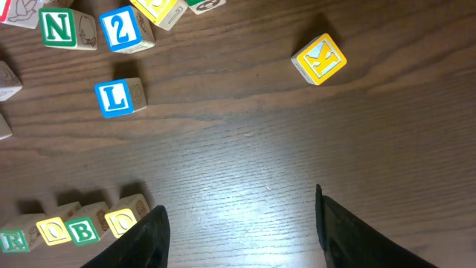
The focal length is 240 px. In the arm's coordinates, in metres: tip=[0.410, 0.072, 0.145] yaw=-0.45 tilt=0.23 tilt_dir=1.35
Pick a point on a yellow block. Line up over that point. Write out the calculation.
Yellow block: pixel (52, 227)
Going straight down, the gripper lands at: (244, 136)
Gap right in the image ≈ -0.199 m
Gap up in the image ≈ -0.095 m
Image right, in the arm's axes = (cos(yaw), sin(yaw)) = (cos(-0.45), sin(-0.45)) = (0.900, -0.435)
Image up, in the arm's axes = (-sin(yaw), cos(yaw)) = (0.435, 0.900)
Move = gap right * image right + gap up * image up = -0.199 * (0.900, -0.435) + (-0.095) * (0.435, 0.900) = (-0.220, 0.001) m
New position = tip + move = (0.410, 0.072) + (-0.220, 0.001) = (0.190, 0.073) m
Length of the move = sqrt((-0.220)^2 + 0.001^2) = 0.220 m
Lined up to begin with (within 0.02 m)? 0.220 >= 0.02, so no
